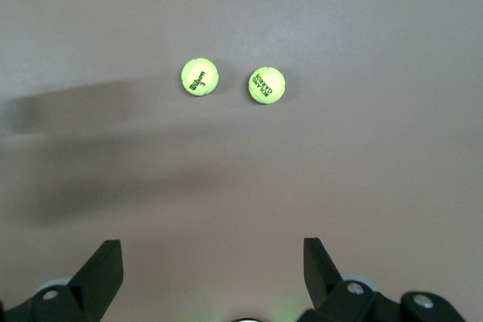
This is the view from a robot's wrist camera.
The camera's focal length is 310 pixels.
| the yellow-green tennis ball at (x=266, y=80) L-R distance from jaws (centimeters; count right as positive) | 7.3 |
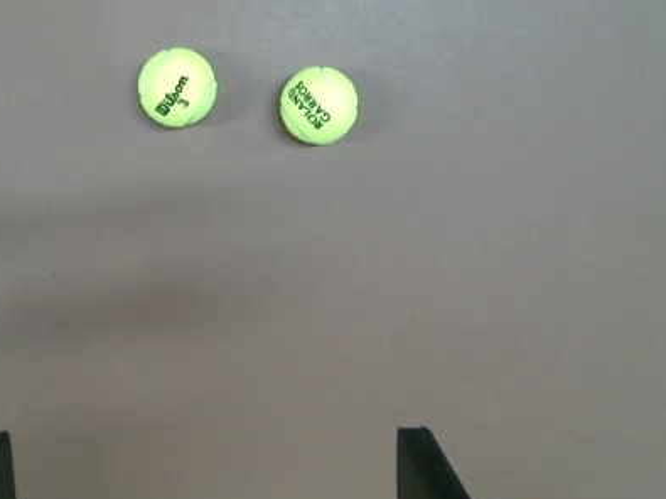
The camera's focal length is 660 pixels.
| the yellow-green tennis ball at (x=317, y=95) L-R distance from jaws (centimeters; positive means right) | 7.3 |
